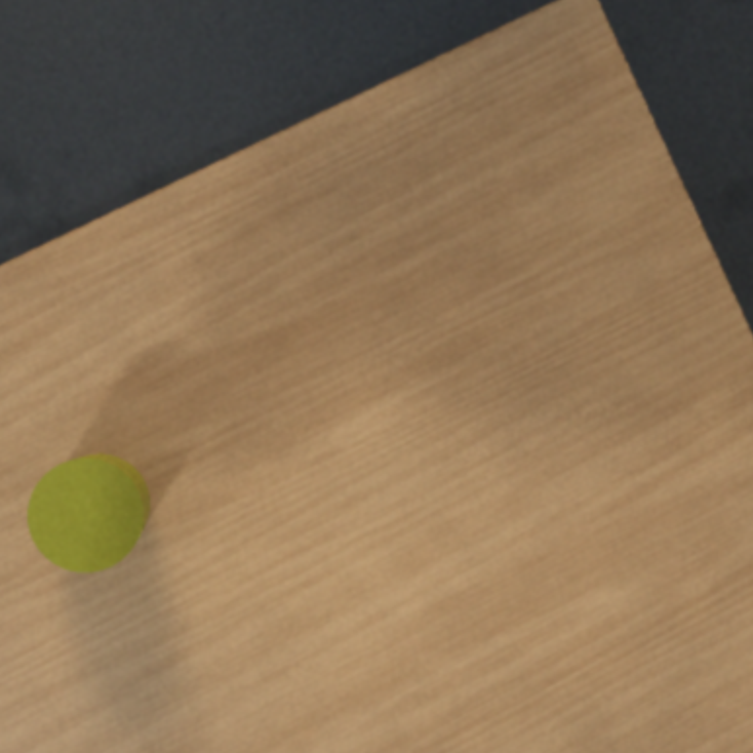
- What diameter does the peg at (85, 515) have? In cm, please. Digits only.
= 1.7
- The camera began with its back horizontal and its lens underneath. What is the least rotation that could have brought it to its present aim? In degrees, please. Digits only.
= 10
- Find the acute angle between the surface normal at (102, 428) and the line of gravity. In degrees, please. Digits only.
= 0
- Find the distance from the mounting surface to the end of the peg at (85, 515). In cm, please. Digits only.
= 2.5
